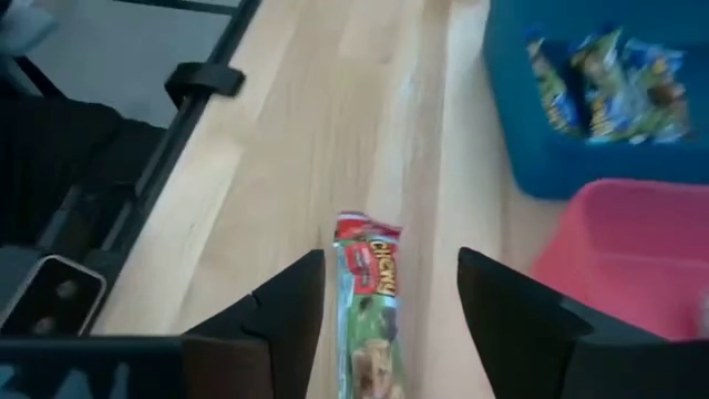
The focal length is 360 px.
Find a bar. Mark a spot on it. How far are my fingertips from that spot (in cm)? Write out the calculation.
Where the fingertips would meet: pixel (391, 261), depth ≈ 10.9 cm
Bar: pixel (370, 316), depth ≈ 18.3 cm
Forward = object depth − fingertip depth = 18.3 − 10.9 = 7.4 cm
Right of the fingertips ≈ -0.3 cm
Down from the fingertips ≈ 4.0 cm
Total distance = √(forward² + right² + down²) = √(7.4² + (-0.3)² + 4.0²) = 8.4 cm
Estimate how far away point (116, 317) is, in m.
0.20
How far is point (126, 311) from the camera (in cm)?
20.4
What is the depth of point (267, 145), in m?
0.27
